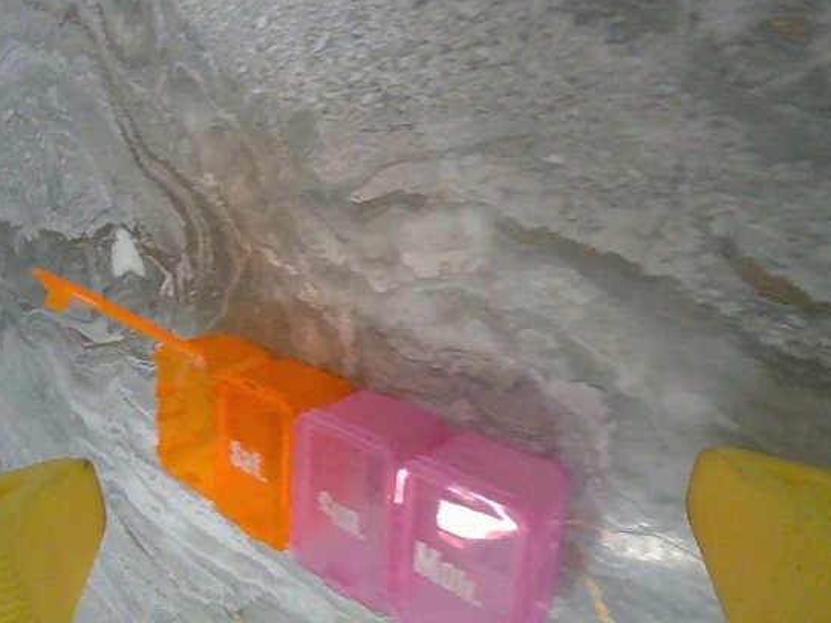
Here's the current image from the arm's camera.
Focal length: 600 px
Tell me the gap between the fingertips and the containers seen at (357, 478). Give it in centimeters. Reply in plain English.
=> About 3.4 cm straight-line.
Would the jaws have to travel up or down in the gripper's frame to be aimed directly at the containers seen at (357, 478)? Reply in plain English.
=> Move the gripper down.
